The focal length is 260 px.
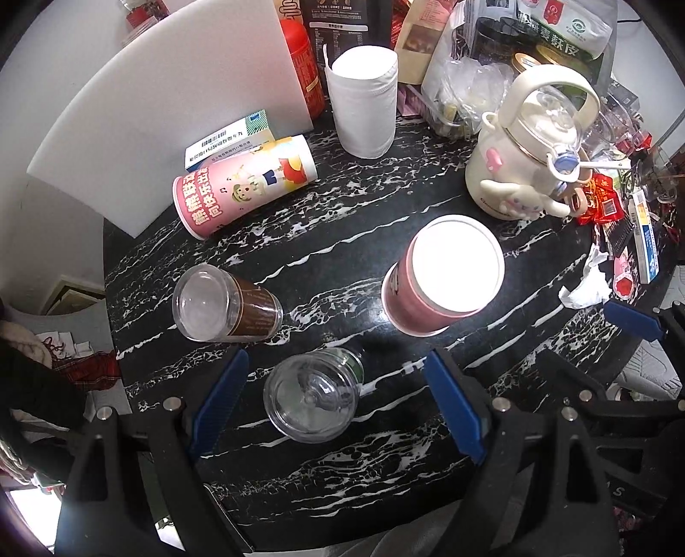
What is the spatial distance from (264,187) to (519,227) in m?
0.320

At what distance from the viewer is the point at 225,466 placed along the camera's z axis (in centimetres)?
26.3

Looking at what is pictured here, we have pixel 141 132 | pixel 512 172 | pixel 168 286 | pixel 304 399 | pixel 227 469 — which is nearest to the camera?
pixel 304 399

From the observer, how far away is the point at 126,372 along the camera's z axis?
30.8cm

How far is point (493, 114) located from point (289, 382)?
29.0 cm

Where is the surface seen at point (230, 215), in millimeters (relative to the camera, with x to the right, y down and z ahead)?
(-133, -74, 286)

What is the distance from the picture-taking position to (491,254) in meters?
0.148

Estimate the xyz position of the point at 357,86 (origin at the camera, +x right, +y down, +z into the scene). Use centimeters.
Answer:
(1.6, -18.5, 20.6)

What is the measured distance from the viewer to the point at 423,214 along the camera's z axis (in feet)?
0.989

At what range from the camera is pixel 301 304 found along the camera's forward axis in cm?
29.7

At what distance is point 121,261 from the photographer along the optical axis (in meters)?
0.352

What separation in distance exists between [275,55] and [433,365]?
0.317 metres

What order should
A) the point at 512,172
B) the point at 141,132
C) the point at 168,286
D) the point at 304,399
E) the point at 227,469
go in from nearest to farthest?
the point at 304,399, the point at 512,172, the point at 141,132, the point at 227,469, the point at 168,286

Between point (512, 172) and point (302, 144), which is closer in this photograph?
point (512, 172)

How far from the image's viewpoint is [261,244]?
31.9 centimetres

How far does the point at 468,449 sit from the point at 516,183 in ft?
0.757

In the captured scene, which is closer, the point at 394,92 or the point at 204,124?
the point at 394,92

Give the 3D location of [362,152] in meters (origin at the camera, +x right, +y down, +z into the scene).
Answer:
(0.027, -0.163, 0.314)

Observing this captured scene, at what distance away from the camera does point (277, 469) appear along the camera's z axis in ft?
0.844

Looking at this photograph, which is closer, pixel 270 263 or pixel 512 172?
pixel 512 172

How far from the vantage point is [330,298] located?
295 millimetres

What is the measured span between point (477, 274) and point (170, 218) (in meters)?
0.424

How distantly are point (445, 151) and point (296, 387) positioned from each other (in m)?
0.342
